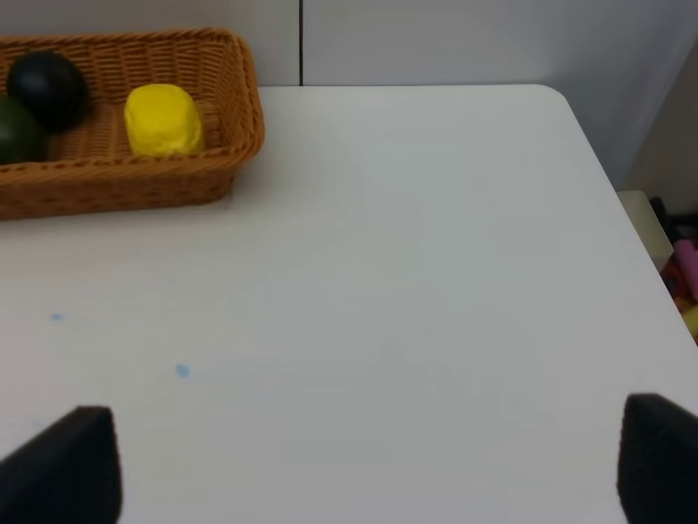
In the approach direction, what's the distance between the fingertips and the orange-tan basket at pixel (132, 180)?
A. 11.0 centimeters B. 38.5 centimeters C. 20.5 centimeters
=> B
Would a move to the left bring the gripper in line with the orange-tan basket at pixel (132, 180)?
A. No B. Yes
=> B
